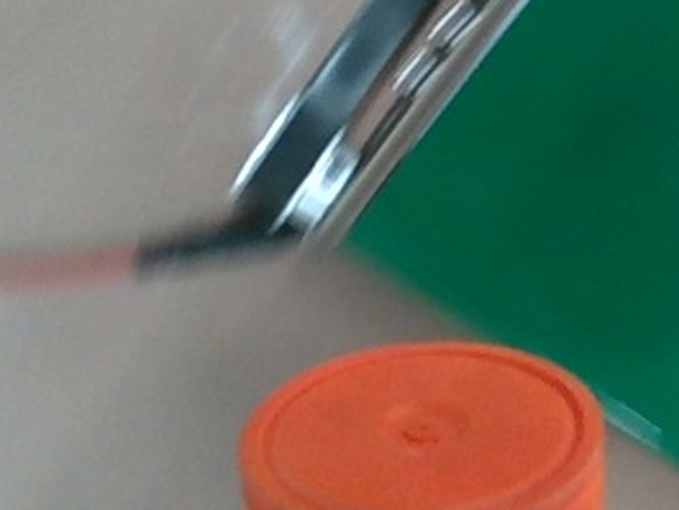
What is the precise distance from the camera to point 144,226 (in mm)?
302

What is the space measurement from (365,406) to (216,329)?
18.3cm

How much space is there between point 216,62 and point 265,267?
0.062 m

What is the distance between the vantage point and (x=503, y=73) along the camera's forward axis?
217mm

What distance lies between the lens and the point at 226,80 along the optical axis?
28.8 cm

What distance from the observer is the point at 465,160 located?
22.4cm

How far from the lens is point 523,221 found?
230mm

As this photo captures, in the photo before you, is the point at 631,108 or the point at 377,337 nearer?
the point at 631,108

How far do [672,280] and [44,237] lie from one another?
17.9cm

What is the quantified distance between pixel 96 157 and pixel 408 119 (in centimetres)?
11.0

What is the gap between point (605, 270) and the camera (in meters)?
0.234

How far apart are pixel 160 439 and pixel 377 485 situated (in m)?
0.221

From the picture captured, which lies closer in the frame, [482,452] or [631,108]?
[482,452]

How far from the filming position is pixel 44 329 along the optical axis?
12.37 inches

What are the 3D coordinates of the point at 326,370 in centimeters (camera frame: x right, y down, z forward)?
(-0.1, 1.7, 14.7)

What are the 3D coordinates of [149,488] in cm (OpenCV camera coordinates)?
(-5.9, 7.5, 33.3)

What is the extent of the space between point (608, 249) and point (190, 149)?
0.126 metres

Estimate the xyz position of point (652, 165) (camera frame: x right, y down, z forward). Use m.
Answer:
(0.073, -0.021, 0.224)

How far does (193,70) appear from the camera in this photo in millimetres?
287

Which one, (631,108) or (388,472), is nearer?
(388,472)

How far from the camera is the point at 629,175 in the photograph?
0.225 m

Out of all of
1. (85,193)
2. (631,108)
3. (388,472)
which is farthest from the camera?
(85,193)

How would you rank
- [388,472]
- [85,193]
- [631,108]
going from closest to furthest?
1. [388,472]
2. [631,108]
3. [85,193]
